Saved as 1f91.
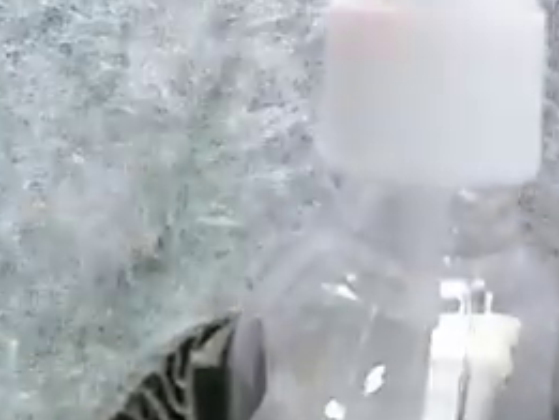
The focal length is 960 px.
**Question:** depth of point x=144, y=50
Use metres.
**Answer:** 0.27 metres

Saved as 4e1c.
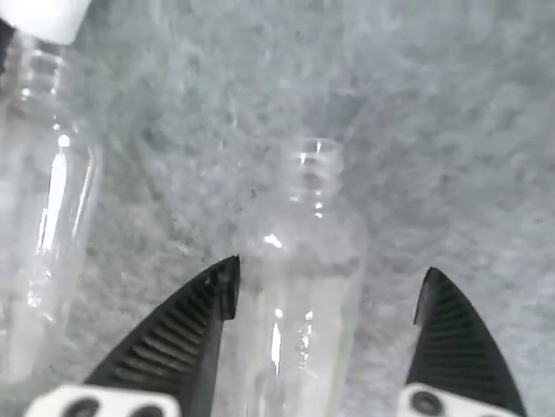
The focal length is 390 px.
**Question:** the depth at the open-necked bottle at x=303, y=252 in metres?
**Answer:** 0.14 metres

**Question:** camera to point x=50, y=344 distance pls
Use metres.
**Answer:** 0.17 metres

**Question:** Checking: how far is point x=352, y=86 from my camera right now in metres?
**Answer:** 0.13 metres

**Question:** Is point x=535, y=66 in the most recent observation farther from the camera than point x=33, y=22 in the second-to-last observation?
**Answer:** no

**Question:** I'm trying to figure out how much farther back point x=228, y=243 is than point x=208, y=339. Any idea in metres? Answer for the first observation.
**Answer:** 0.12 metres

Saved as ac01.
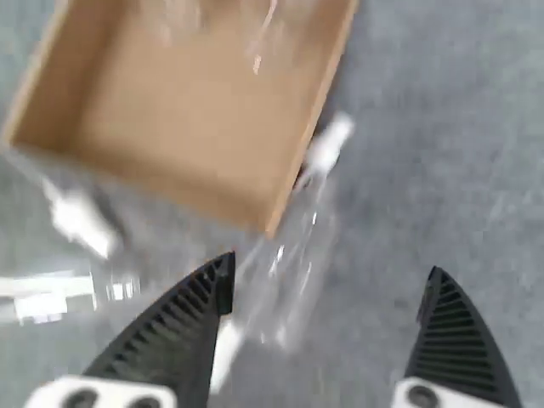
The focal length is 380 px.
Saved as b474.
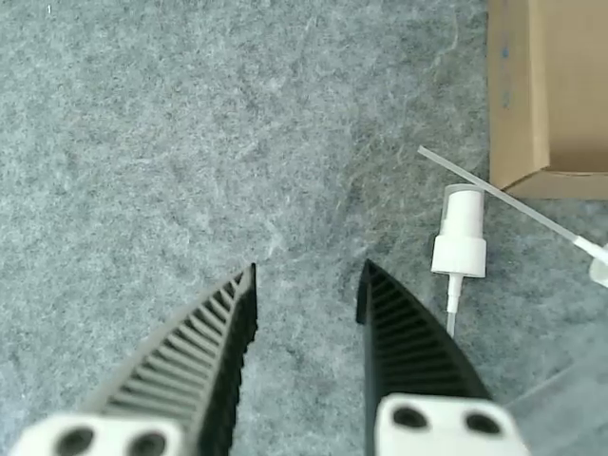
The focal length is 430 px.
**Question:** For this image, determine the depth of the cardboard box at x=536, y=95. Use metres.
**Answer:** 0.15 metres

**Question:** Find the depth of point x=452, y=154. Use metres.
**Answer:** 0.20 metres

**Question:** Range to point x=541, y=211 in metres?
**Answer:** 0.19 metres

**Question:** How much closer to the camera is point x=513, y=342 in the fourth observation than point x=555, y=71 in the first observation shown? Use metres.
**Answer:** 0.08 metres

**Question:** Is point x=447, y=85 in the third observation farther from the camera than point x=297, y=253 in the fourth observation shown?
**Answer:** yes

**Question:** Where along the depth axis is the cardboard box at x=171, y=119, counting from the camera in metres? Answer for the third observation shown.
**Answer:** 0.26 metres

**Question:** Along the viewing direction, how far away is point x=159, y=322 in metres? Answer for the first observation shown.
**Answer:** 0.24 metres

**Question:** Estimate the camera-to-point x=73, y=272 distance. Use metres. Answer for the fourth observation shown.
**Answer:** 0.21 metres

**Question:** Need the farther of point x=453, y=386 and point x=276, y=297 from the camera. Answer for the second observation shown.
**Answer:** point x=276, y=297

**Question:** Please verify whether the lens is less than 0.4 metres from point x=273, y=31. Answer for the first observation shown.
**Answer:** yes

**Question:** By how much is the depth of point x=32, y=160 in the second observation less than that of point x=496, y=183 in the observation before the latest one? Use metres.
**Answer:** 0.15 metres

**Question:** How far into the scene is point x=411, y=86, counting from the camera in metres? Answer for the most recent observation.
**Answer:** 0.20 metres

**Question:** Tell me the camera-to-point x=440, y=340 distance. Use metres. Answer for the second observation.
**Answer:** 0.10 metres

